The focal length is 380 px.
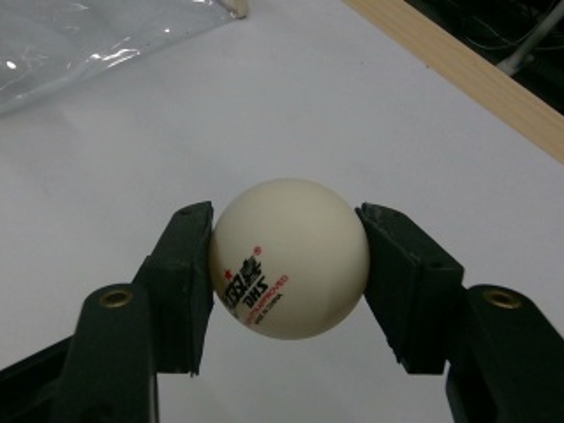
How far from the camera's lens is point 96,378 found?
0.049 m

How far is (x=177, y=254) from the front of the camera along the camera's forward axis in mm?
73

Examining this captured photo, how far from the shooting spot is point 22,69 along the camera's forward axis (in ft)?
0.776

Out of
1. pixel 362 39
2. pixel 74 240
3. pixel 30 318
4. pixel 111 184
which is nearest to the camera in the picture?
pixel 30 318

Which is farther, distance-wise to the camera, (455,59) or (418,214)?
(455,59)

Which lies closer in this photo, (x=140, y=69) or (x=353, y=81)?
(x=140, y=69)

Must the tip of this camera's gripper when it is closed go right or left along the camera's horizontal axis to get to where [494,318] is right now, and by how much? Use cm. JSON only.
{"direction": "right", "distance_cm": 3.3}

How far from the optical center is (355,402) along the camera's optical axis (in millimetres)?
186

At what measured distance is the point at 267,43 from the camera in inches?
11.86

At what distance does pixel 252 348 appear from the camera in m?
0.187

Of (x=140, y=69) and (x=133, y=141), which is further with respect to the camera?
(x=140, y=69)

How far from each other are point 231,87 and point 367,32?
0.469ft

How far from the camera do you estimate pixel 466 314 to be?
0.223 ft

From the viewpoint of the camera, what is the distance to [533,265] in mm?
250

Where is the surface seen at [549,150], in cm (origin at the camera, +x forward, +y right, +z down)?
(34.1, 22.6, -5.2)

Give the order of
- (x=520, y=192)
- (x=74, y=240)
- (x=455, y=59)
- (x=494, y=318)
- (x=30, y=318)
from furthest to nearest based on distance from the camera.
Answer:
(x=455, y=59) > (x=520, y=192) > (x=74, y=240) > (x=30, y=318) > (x=494, y=318)

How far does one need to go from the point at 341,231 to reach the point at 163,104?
207mm

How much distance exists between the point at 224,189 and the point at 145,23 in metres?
0.157

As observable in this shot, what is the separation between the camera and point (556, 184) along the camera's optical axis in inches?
11.40

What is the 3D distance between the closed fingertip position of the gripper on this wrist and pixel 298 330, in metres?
0.038

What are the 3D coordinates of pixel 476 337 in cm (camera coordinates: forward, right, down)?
(6.3, 3.1, 2.0)

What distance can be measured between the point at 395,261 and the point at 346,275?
0.033ft

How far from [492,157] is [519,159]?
22mm

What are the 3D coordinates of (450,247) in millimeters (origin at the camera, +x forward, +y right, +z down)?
(244, 103, 22)

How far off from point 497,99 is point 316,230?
1.171 ft

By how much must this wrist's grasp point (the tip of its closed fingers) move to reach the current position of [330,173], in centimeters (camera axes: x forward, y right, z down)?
(13.8, 3.0, -3.1)

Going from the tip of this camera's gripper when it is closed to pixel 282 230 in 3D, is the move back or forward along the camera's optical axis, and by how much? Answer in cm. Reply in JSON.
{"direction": "back", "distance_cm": 3.7}
